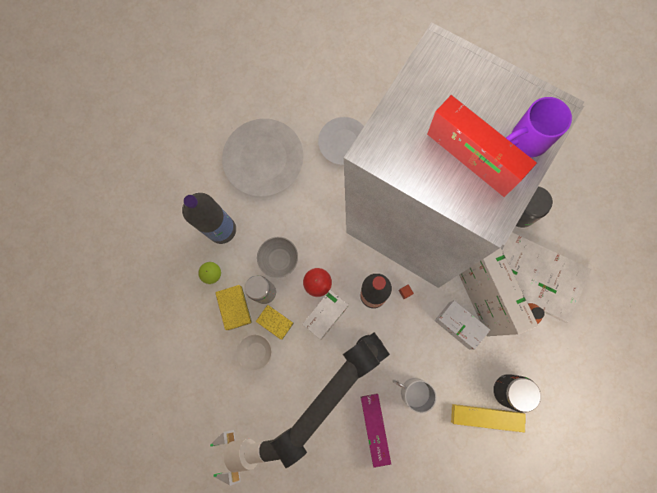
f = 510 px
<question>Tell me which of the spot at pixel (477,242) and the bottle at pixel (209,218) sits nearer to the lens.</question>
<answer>The spot at pixel (477,242) is in front.</answer>
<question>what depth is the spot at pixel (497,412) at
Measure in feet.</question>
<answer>That's 4.4 feet.</answer>
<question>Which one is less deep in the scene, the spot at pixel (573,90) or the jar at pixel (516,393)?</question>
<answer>It's the jar at pixel (516,393).</answer>
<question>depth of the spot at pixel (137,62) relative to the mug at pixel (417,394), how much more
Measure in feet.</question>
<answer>0.8 feet, approximately.</answer>
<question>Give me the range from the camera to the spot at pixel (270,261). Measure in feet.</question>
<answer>Its depth is about 4.9 feet.</answer>
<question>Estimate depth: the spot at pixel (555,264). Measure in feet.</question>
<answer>Roughly 4.7 feet.</answer>
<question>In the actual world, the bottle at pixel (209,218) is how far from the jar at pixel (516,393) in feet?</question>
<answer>2.9 feet or so.</answer>
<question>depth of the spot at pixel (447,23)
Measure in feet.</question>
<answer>The spot at pixel (447,23) sits about 5.3 feet away.</answer>
